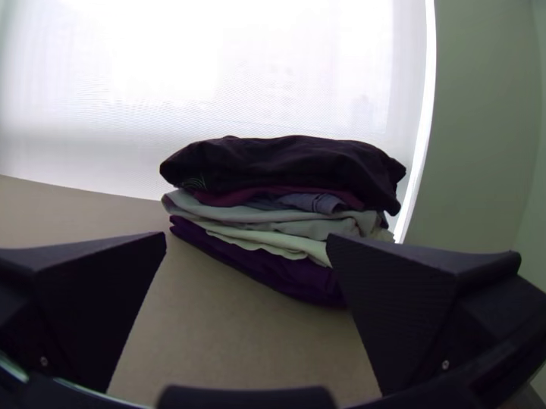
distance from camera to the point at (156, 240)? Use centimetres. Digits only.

9.3

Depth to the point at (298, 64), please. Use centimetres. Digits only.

56.4

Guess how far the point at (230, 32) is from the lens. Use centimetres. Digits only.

51.1

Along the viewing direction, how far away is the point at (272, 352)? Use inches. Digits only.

8.8

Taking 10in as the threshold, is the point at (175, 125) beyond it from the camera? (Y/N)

Y

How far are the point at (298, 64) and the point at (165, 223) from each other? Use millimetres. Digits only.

470

